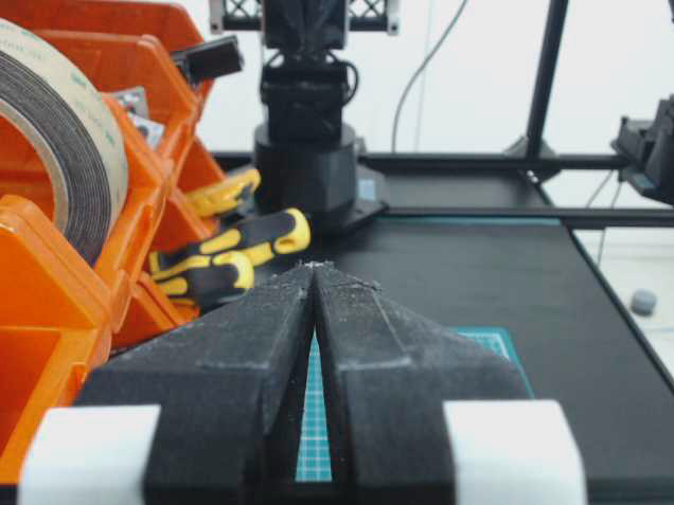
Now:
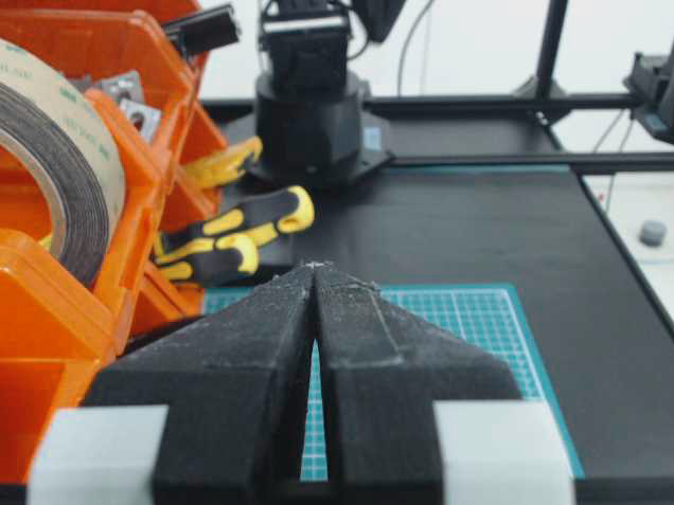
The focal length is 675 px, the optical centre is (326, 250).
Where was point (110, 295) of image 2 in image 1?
[109, 275]
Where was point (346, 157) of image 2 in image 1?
[340, 205]
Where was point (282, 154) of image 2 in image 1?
[278, 200]
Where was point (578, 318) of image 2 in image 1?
[571, 362]
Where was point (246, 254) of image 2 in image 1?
[242, 270]
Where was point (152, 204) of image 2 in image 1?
[153, 204]
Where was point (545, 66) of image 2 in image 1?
[535, 126]
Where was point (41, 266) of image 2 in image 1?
[44, 232]
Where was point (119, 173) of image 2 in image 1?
[123, 163]
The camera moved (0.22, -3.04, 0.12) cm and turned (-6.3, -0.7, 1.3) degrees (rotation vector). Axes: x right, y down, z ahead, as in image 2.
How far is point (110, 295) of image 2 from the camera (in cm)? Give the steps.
In image 1: (109, 275)
Lens distortion: small
Corrected for the turn = (109, 275) rotated by (6.3, 0.7, -1.3) degrees = (118, 206)
Parallax in y = 206 - 295 = -89 px
Pixels from centre = 206 - 250 = -44 px
Depth = (focal length * move down - pixels from centre * move ahead) / parallax = (675 * (-3.04) - (-44) * 0.12) / (-89) = (-2052 - (-5.28)) / (-89) = -2046.72 / (-89) = 23.0 cm
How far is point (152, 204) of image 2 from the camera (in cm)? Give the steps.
In image 1: (153, 204)
Lens distortion: small
Corrected for the turn = (153, 204) rotated by (6.3, 0.7, -1.3) degrees = (158, 133)
Parallax in y = 133 - 204 = -71 px
Pixels from centre = 133 - 250 = -117 px
Depth = (focal length * move down - pixels from centre * move ahead) / parallax = (675 * (-3.04) - (-117) * 0.12) / (-71) = (-2052 - (-14.04)) / (-71) = -2037.96 / (-71) = 28.7 cm
